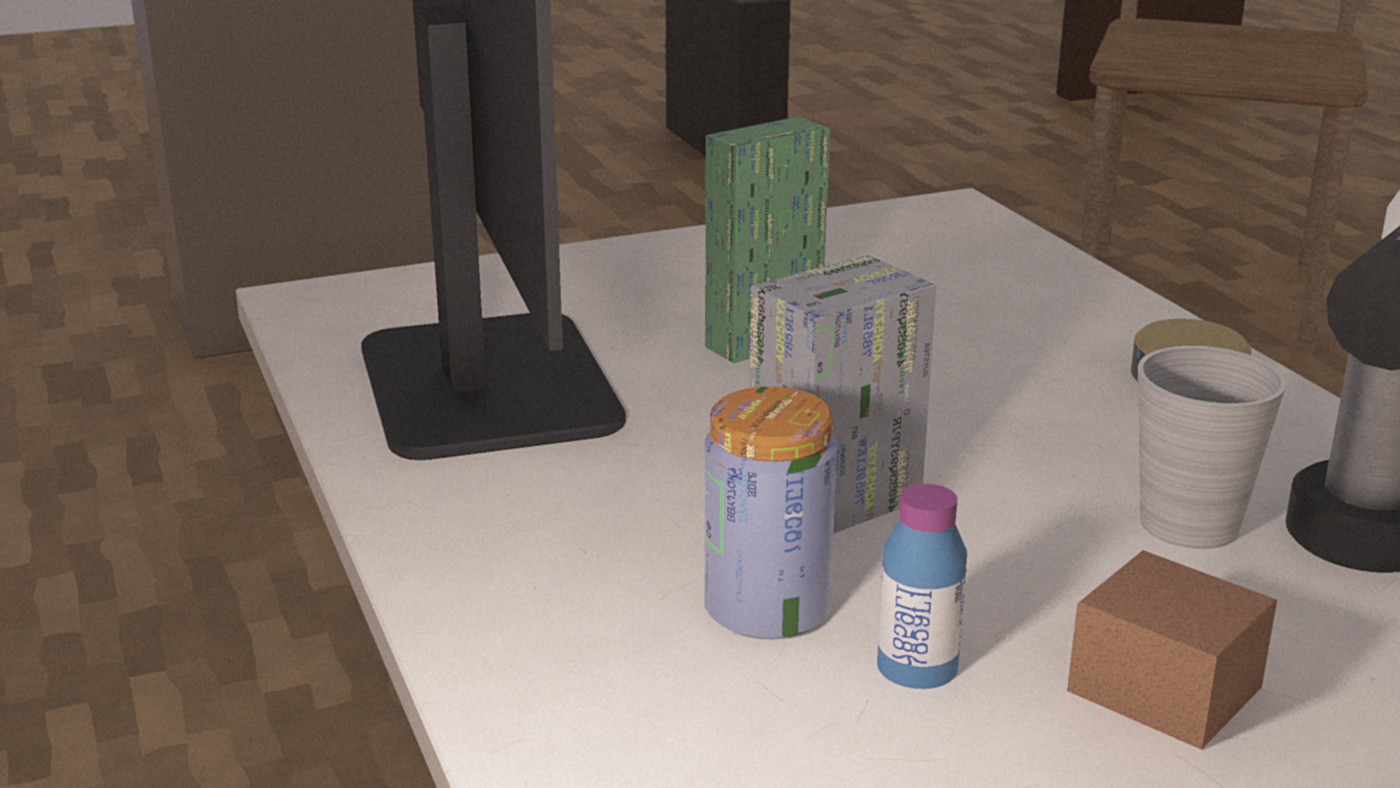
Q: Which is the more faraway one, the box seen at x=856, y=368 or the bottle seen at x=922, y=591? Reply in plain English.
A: Of the pair the box seen at x=856, y=368 and the bottle seen at x=922, y=591, the one farther out is the box.
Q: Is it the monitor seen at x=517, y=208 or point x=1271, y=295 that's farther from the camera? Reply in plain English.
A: Of the monitor seen at x=517, y=208 and point x=1271, y=295, the one with the larger depth is point x=1271, y=295.
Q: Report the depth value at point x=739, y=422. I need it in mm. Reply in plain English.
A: From the lens, point x=739, y=422 is about 914 mm away.
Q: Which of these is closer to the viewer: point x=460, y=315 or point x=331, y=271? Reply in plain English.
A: Of point x=460, y=315 and point x=331, y=271, the lower depth value goes to point x=460, y=315.
